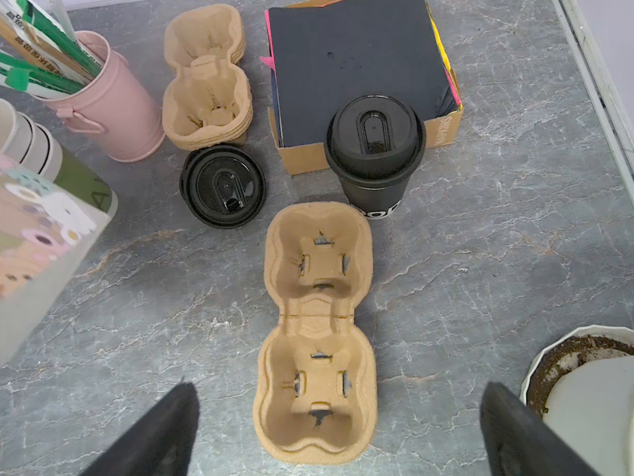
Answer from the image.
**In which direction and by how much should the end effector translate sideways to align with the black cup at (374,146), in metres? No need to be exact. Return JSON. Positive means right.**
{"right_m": 0.03}

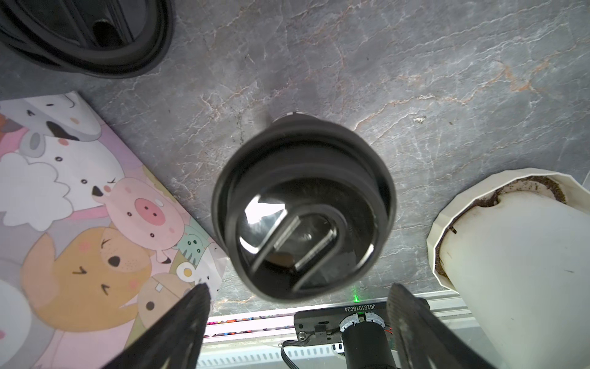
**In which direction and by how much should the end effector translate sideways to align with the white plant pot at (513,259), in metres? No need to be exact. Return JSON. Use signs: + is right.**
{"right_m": 0.19}

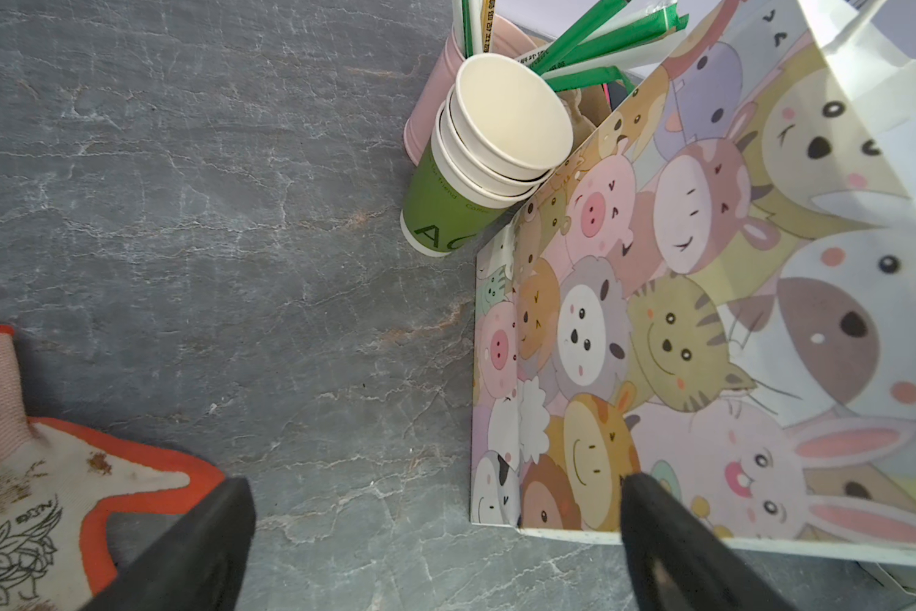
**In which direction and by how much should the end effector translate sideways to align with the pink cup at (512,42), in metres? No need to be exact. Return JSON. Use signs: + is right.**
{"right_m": 0.08}

